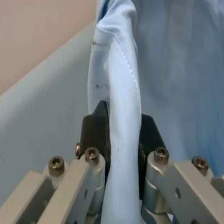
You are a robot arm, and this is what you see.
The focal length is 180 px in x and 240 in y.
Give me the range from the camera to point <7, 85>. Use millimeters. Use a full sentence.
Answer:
Seen from the camera, point <7, 85> lies at a depth of 601 millimeters.
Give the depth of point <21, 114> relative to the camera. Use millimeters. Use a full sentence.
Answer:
In camera coordinates, point <21, 114> has a depth of 527 millimeters.
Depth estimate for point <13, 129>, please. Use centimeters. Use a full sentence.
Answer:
From the lens, point <13, 129> is about 50.6 centimeters away.
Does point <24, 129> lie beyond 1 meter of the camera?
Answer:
no
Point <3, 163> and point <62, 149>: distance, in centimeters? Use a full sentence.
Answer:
From point <3, 163> to point <62, 149> it is 21.4 centimeters.
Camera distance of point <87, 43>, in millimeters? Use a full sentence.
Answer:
From the viewpoint of this photo, point <87, 43> is 725 millimeters away.
